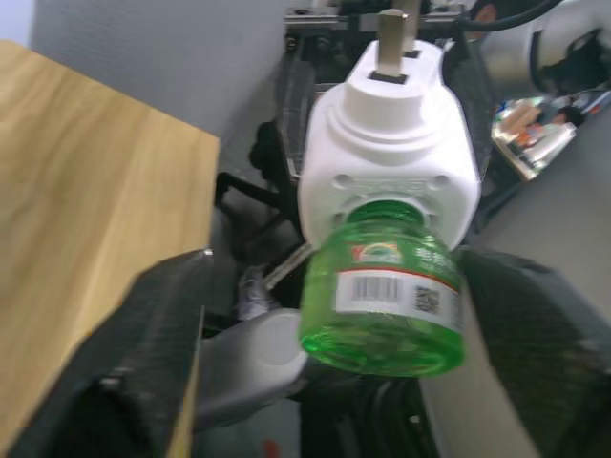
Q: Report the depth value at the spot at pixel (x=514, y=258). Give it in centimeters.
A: Approximately 8.5 cm.
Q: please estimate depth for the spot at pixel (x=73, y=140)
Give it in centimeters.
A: I'd estimate 41.6 cm.
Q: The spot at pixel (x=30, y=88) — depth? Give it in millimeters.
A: It's 428 mm away.
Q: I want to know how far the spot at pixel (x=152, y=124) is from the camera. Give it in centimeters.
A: 50.8 cm or so.
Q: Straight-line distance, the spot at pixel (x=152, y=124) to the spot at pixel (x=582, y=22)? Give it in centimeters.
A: That's roughly 46.9 cm.
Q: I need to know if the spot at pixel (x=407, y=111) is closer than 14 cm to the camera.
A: Yes
